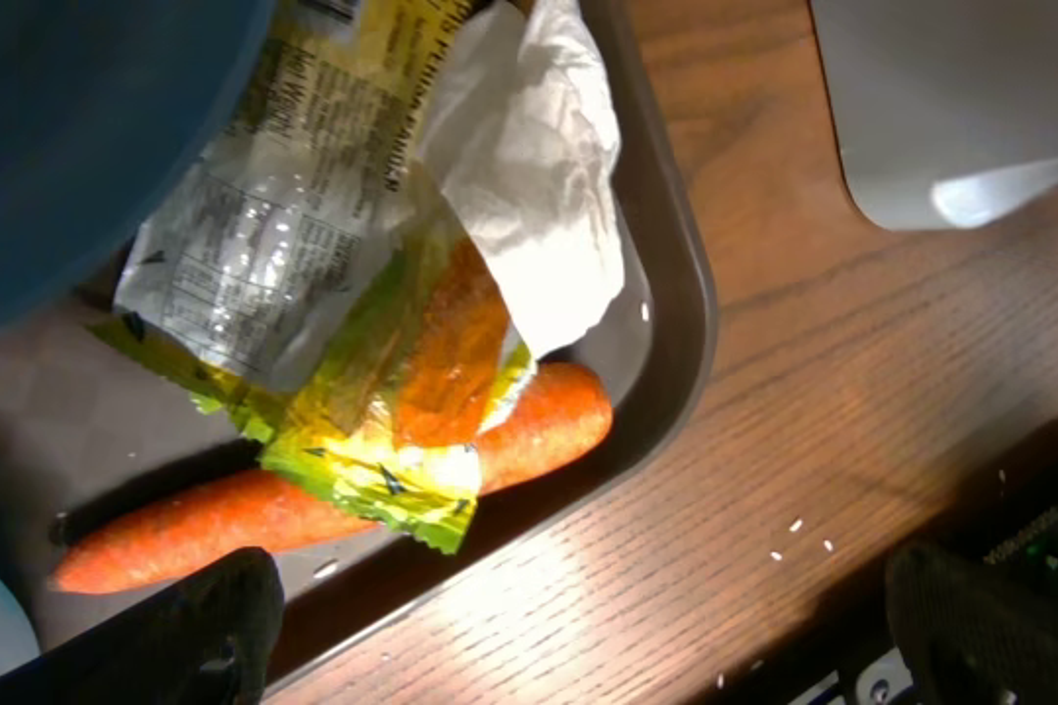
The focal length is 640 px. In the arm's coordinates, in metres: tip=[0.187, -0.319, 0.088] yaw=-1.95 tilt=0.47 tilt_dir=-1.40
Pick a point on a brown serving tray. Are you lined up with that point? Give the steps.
Brown serving tray: at (85, 437)
Spot straight below the gripper: (472, 438)
Offset right in the picture ≈ -0.085 m
Offset up in the picture ≈ 0.002 m
Picture right, in the arm's axes = (cos(yaw), sin(yaw)) = (cos(-1.95), sin(-1.95)) = (-0.370, -0.929)
Picture up, in the arm's axes = (-sin(yaw), cos(yaw)) = (0.929, -0.370)
Move = offset right × picture right + offset up × picture up = -0.085 × (-0.370, -0.929) + 0.002 × (0.929, -0.370) = (0.033, 0.078) m
Goal = tip + move = (0.187, -0.319) + (0.033, 0.078) = (0.220, -0.241) m
Distance to move = √(0.033² + 0.078²) = 0.085 m
Lined up (within 0.02 m)? 0.085 ≥ 0.02, so no
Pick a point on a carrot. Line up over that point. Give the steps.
Carrot: at (247, 510)
Spot straight below the gripper: (472, 438)
Offset right in the picture ≈ -0.050 m
Offset up in the picture ≈ -0.015 m
Picture right, in the arm's axes = (cos(yaw), sin(yaw)) = (cos(-1.95), sin(-1.95)) = (-0.370, -0.929)
Picture up, in the arm's axes = (-sin(yaw), cos(yaw)) = (0.929, -0.370)
Move = offset right × picture right + offset up × picture up = -0.050 × (-0.370, -0.929) + (-0.015) × (0.929, -0.370) = (0.005, 0.052) m
Goal = tip + move = (0.187, -0.319) + (0.005, 0.052) = (0.192, -0.267) m
Distance to move = √(0.005² + 0.052²) = 0.052 m
Lined up already (within 0.02 m)? 0.052 ≥ 0.02, so no
